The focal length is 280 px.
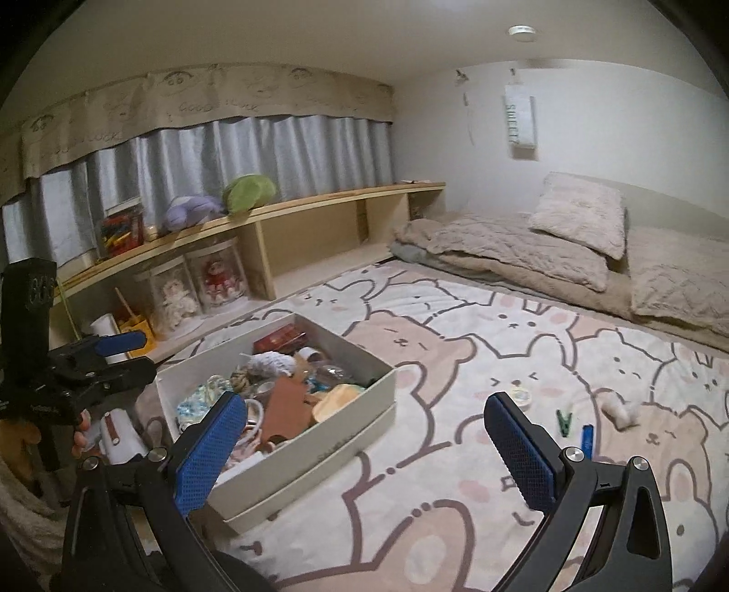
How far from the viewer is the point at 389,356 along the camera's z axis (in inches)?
24.05

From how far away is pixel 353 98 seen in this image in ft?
3.69

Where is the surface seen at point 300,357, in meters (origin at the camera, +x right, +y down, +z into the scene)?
(-0.113, 0.075, 0.473)

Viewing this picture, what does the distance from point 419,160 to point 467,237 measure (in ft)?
2.38

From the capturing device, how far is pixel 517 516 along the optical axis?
24.6 centimetres

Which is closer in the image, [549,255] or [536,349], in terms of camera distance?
[536,349]

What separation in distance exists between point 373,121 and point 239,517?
166.2 cm

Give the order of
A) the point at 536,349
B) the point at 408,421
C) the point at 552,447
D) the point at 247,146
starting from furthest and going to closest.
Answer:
1. the point at 247,146
2. the point at 536,349
3. the point at 408,421
4. the point at 552,447

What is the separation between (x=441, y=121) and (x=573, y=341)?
124.5 cm

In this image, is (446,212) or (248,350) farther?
(446,212)

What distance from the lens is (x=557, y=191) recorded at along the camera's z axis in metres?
0.83

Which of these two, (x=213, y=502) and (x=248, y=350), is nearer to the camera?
(x=213, y=502)

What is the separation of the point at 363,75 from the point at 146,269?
1365 mm

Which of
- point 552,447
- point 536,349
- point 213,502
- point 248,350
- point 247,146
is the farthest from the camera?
point 247,146

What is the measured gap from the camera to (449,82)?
1.02m

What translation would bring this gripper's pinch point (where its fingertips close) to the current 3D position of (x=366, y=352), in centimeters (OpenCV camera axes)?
(-0.2, 2.3, 30.6)

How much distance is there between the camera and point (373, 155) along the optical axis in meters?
1.35

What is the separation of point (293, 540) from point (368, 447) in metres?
0.18

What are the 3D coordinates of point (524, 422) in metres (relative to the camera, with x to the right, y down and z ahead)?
(0.055, 0.038, 0.082)

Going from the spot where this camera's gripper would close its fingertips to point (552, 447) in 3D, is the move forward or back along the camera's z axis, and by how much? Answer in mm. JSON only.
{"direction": "back", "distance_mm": 61}

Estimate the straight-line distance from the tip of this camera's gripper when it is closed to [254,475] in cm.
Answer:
22.4

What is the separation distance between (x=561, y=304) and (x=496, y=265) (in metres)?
0.26

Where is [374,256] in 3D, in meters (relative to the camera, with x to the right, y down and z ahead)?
(0.032, -0.242, 1.168)

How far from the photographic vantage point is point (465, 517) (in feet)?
0.87

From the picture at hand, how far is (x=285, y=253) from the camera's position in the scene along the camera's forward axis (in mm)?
1099

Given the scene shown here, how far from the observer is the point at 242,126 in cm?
84.2

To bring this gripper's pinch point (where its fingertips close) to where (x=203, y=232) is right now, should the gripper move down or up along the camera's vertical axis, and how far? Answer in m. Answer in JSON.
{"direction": "up", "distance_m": 0.249}
